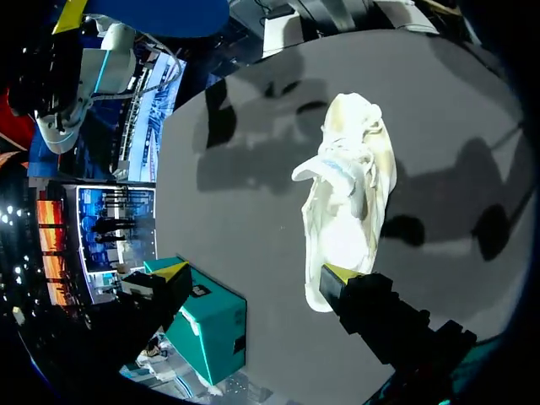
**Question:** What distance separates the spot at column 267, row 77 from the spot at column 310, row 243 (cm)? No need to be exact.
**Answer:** 37 cm.

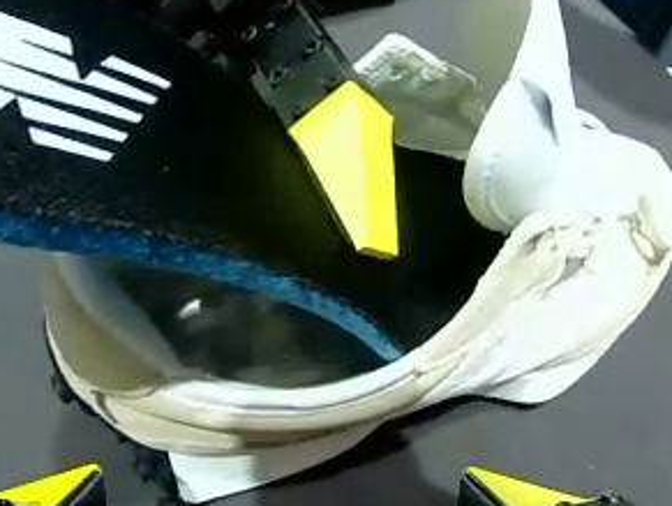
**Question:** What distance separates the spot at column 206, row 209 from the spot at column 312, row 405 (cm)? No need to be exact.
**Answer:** 6 cm.

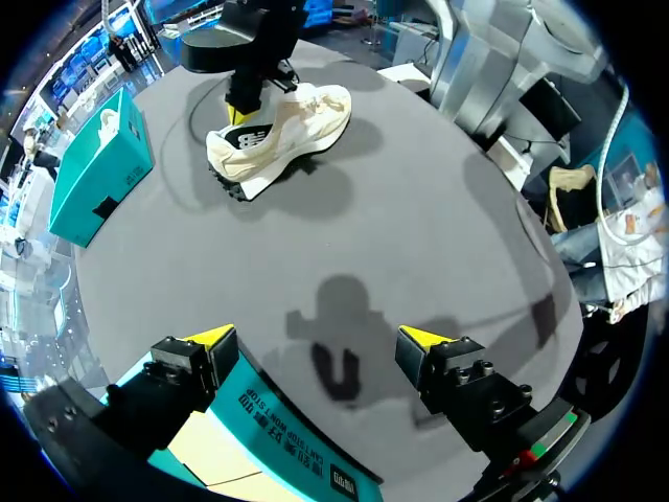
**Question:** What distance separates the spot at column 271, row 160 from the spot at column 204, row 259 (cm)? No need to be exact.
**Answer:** 18 cm.

